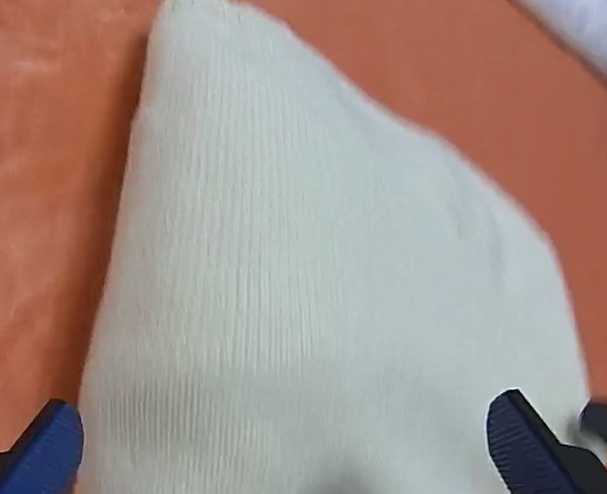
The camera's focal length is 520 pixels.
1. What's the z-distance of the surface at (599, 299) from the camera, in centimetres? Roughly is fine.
46
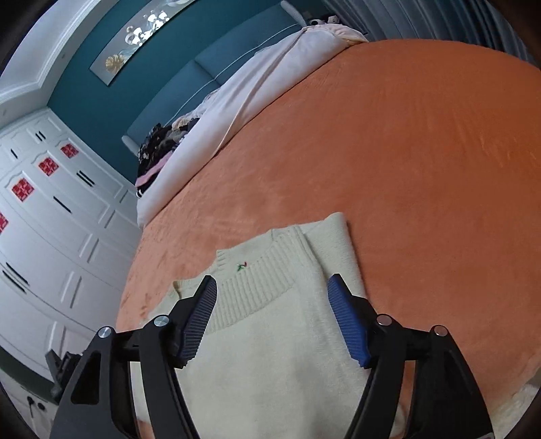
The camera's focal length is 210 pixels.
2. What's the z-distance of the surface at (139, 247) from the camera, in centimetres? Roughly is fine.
90
